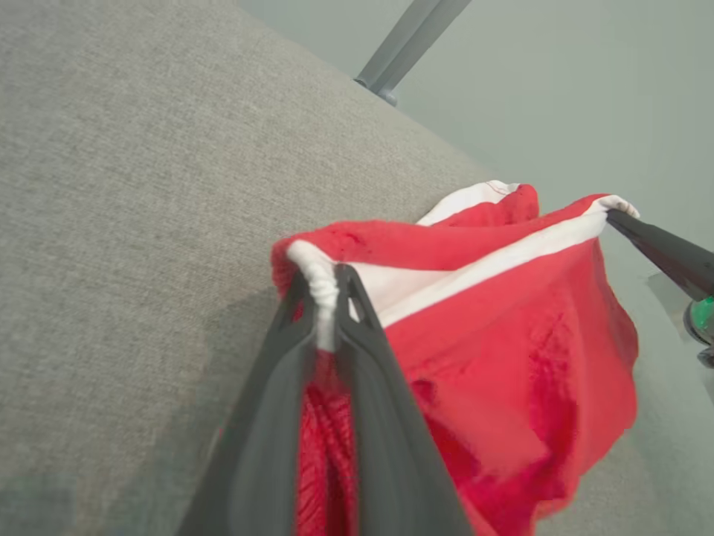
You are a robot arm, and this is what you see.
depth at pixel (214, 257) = 13.3 centimetres
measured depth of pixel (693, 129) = 69.7 centimetres
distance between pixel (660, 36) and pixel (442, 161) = 53.2 centimetres
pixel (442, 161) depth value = 28.4 centimetres
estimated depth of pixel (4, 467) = 7.7 centimetres
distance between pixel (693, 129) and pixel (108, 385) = 95.7 centimetres
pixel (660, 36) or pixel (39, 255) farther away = Pixel (660, 36)
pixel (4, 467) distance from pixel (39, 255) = 5.8 centimetres
